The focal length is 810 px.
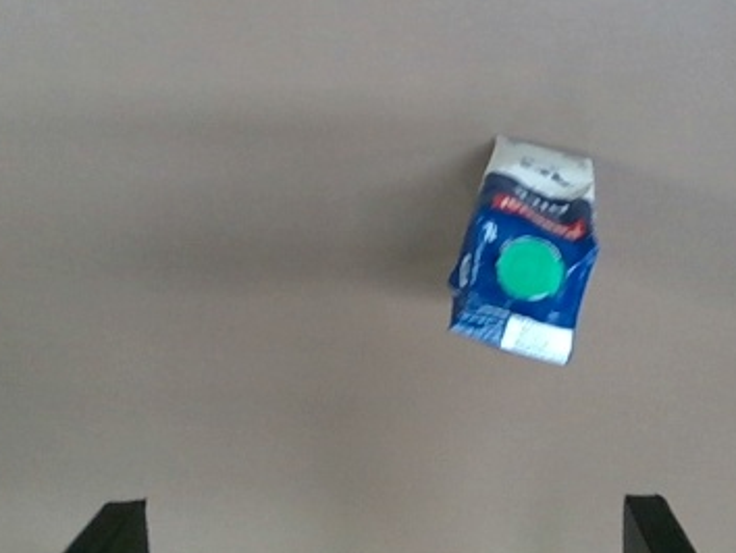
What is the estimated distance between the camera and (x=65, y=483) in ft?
2.590

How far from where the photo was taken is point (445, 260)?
2.134 feet

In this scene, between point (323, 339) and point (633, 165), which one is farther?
point (323, 339)

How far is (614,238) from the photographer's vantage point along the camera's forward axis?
2.032 ft

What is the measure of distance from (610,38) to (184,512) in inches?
22.18

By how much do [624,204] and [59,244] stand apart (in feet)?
1.547

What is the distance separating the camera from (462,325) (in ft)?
1.481

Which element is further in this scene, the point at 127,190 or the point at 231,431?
the point at 231,431

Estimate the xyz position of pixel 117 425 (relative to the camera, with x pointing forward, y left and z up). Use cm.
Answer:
(75.8, 22.4, -13.2)

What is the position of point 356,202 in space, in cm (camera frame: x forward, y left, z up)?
(64.7, 0.8, 6.0)

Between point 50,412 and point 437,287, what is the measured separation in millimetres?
377

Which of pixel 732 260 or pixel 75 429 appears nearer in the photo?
pixel 732 260

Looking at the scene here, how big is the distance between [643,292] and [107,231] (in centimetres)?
44.6

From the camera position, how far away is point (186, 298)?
703mm

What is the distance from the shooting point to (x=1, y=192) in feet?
2.296

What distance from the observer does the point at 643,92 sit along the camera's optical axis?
22.78 inches

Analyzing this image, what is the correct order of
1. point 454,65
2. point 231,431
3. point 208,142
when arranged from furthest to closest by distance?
point 231,431 → point 208,142 → point 454,65

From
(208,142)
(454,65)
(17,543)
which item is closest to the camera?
(454,65)

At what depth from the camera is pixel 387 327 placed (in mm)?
679

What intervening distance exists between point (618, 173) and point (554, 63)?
0.323ft

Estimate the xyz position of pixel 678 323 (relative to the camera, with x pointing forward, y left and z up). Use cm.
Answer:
(63.3, -25.0, -3.8)

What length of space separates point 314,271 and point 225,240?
0.078 metres

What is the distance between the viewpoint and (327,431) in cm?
72.2
